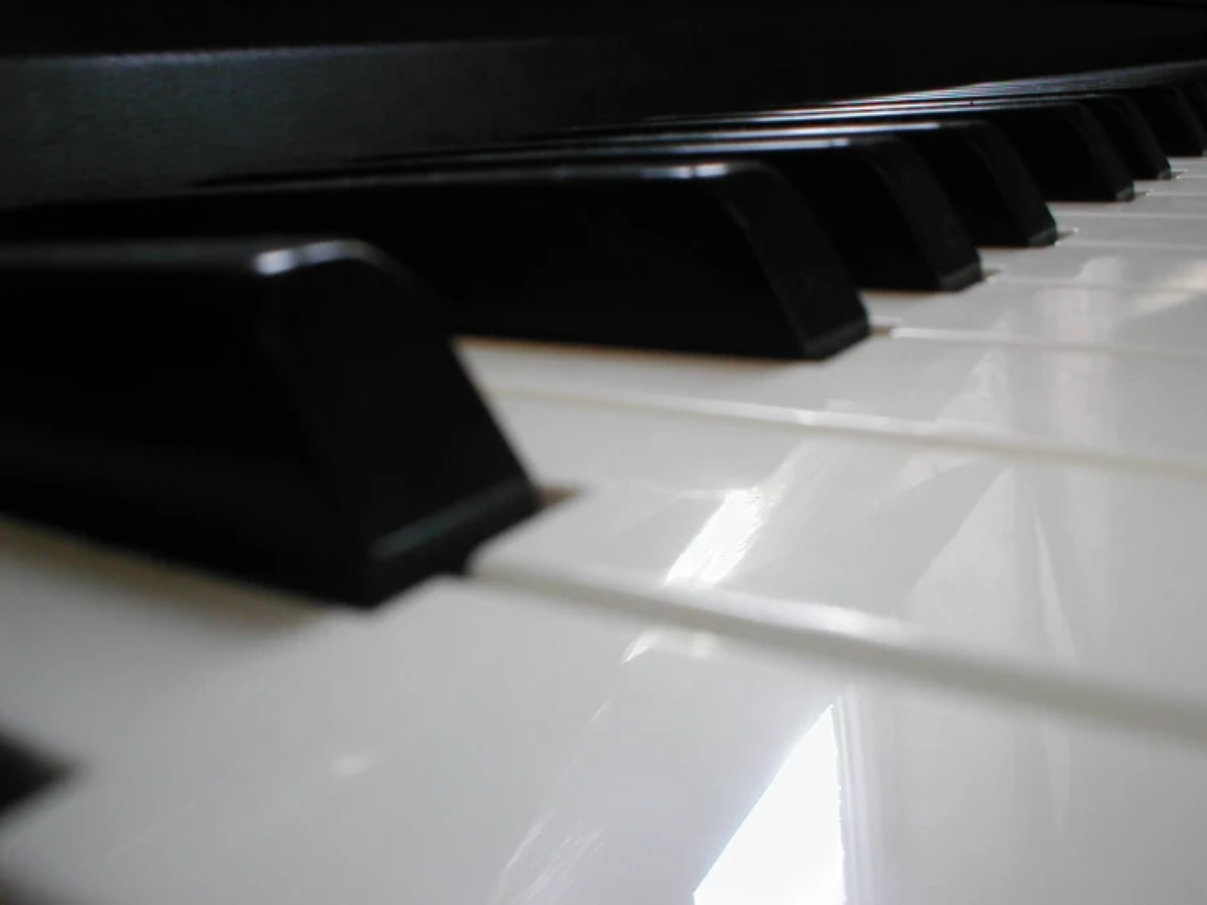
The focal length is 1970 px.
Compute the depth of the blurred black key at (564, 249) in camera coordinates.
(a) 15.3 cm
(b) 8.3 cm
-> (a) 15.3 cm
